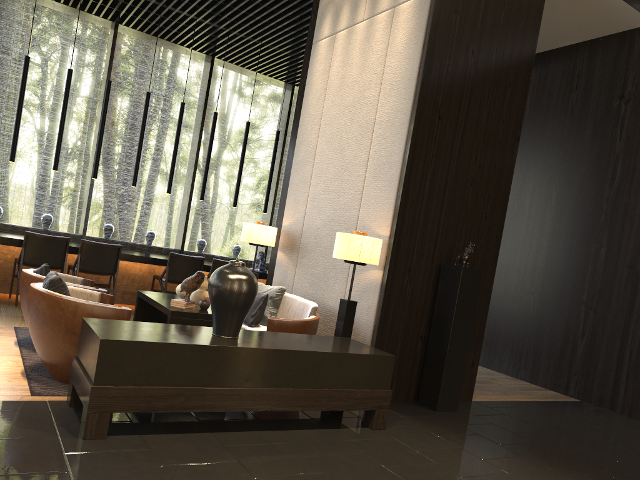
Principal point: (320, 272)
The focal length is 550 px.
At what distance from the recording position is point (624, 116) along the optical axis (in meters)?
6.13

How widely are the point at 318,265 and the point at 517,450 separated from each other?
247 cm

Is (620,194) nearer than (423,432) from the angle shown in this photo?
No

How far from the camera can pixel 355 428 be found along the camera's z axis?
147 inches

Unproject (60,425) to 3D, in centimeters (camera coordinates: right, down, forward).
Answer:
(-137, 80, 291)

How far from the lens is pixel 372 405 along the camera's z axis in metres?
3.73

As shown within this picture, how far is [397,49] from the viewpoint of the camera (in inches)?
188

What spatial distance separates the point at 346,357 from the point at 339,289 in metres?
1.53

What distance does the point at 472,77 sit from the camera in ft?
15.4

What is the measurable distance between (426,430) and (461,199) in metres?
2.01

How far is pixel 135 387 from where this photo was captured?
2880 millimetres

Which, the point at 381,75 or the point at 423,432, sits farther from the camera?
the point at 381,75

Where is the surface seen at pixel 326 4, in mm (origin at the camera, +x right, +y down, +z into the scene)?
(71, -2887, 5945)

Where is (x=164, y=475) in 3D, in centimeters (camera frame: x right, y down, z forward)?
(-71, 93, 254)

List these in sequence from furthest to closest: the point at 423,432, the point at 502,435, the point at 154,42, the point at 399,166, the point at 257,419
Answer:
the point at 154,42 > the point at 399,166 > the point at 502,435 > the point at 423,432 > the point at 257,419

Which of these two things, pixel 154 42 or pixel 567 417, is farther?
pixel 154 42

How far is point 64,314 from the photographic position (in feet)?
11.4

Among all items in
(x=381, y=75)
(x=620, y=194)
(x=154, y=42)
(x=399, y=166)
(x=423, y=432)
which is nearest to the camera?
(x=423, y=432)

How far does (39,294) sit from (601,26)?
637 centimetres

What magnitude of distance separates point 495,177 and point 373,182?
1.13 metres

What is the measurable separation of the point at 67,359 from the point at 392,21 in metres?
3.83

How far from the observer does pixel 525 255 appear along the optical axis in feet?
22.9

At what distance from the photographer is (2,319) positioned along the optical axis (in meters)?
5.25
